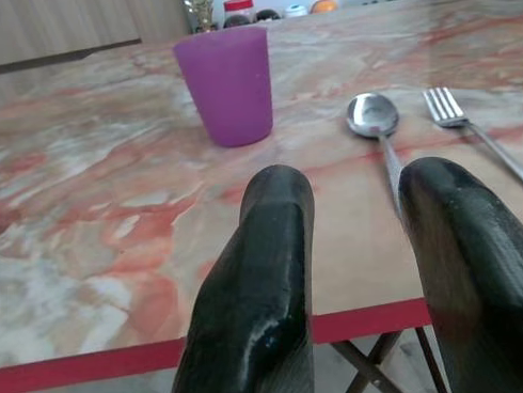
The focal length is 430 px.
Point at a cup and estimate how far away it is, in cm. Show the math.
Position in the image: (239, 115)
Edge pixels: (191, 95), (269, 81)
Apparent span = sqrt((269 - 191)^2 + (95 - 81)^2) = 79 px
Real span: about 5.8 cm
Distance from the camera = focal length * real span / apparent span = 430 * 5.8 / 79 = 31.6 cm
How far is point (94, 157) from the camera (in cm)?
39.4
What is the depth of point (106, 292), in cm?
22.3
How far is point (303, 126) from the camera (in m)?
0.382
